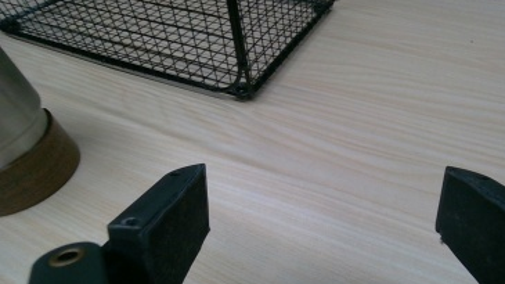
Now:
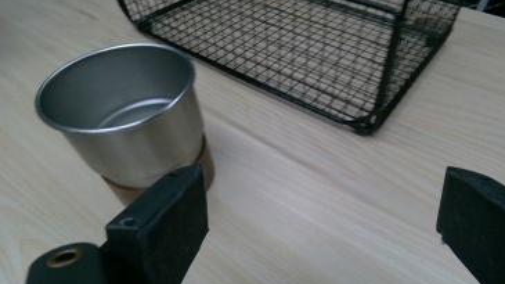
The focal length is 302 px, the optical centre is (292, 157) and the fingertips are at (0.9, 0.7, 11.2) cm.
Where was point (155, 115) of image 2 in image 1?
out of view
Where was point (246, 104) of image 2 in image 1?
[123, 89]
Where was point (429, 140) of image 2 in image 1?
[311, 96]
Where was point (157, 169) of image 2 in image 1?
out of view
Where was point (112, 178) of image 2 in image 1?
out of view
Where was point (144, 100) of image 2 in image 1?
out of view
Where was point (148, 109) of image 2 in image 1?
out of view
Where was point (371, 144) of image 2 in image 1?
[251, 108]
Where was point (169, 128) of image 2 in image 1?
out of view
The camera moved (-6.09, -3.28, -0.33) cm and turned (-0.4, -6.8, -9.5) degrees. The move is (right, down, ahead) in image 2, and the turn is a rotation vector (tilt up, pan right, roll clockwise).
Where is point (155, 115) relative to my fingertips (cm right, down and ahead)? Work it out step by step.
In image 1: out of view, so can't triangulate
Estimated depth ≈ 14.2 cm
Right of the camera = (x - centre x) * depth / focal length = (155 - 292) * 14.2 / 302 = -6.4 cm
Down from the camera = (y - centre y) * depth / focal length = (115 - 157) * 14.2 / 302 = -2.0 cm
From the fingertips = (right, down, depth) - fingertips = (-6.4, -2.0, 14.2) - (0.9, 0.7, 11.2) = (-7.3, -2.7, 3.0) cm
Between the fingers? no
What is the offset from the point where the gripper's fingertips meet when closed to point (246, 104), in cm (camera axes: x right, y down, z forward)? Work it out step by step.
In image 1: (123, 89)
Lens distortion: small
Without the rotation = (123, 89) rotated by (0.4, 6.8, 9.5) degrees = (180, 68)
Disparity in x = 180 - 246 = -66 px
Pixels from centre = 180 - 292 = -112 px
Depth = (focal length * move right - pixels from centre * move ahead) / disparity = (302 * (-6.09) - (-112) * (-0.33)) / (-66) = (-1839.18 - 36.96) / (-66) = -1876.14 / (-66) = 28.4 cm
Right of the camera = (x - centre x) * depth / focal length = (246 - 292) * 28.4 / 302 = -4.3 cm
Down from the camera = (y - centre y) * depth / focal length = (104 - 157) * 28.4 / 302 = -5.0 cm
From the fingertips = (right, down, depth) - fingertips = (-4.3, -5.0, 28.4) - (0.9, 0.7, 11.2) = (-5.2, -5.7, 17.2) cm
Between the fingers? no
